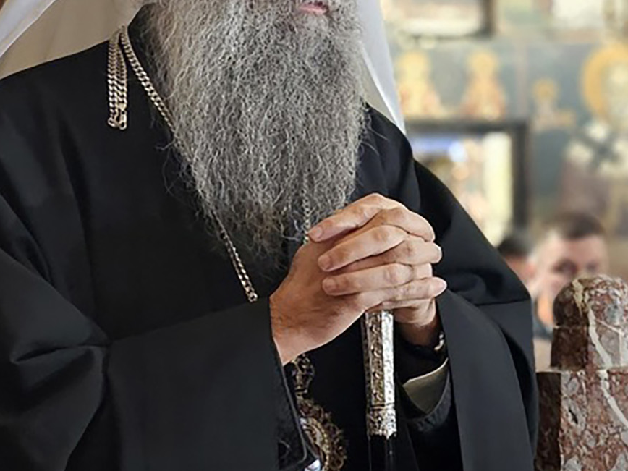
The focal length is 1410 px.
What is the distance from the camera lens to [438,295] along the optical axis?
1913mm

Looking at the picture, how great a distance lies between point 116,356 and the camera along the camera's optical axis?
1840mm

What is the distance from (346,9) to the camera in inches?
85.2

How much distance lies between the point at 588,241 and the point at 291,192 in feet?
9.28

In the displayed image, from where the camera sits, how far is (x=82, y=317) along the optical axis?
6.16 feet

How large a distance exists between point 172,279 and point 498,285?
492mm

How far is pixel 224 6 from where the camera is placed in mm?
2091

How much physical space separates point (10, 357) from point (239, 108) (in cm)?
52

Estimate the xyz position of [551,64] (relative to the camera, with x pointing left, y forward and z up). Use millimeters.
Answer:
(-2877, 16931, 2087)

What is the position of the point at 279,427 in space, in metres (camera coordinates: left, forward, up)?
(0.04, 1.88, -0.25)

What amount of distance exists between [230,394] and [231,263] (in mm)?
306

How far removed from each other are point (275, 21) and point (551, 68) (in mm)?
15217

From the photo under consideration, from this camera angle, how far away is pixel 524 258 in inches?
256

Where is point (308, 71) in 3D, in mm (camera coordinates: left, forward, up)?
(7, 2120, 245)

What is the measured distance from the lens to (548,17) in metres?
17.0

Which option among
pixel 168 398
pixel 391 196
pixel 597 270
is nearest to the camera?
pixel 168 398

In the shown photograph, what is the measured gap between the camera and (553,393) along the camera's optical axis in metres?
2.04

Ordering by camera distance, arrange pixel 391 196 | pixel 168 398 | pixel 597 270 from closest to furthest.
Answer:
pixel 168 398 < pixel 391 196 < pixel 597 270

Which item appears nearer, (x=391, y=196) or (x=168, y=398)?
(x=168, y=398)

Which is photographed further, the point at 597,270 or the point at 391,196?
the point at 597,270

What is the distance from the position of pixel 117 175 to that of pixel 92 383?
386 millimetres

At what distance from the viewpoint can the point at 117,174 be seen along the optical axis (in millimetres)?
2077

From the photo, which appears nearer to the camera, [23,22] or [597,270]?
[23,22]
